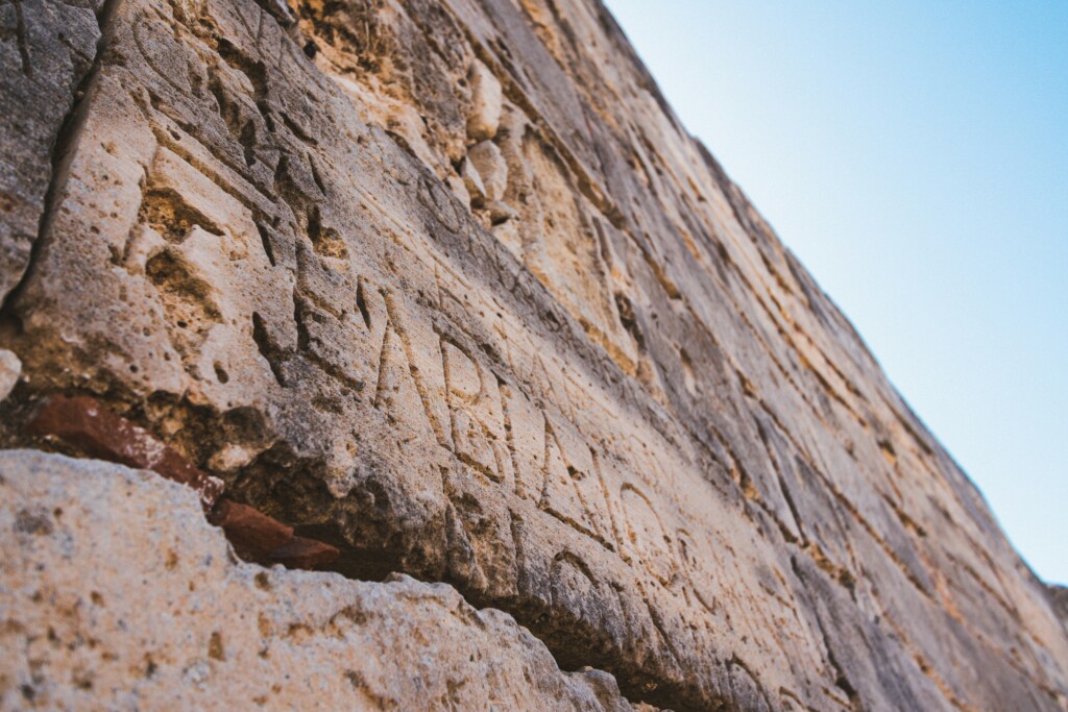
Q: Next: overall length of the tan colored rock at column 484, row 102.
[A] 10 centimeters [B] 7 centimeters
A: A
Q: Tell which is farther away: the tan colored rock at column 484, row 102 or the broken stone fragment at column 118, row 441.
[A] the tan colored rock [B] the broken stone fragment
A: A
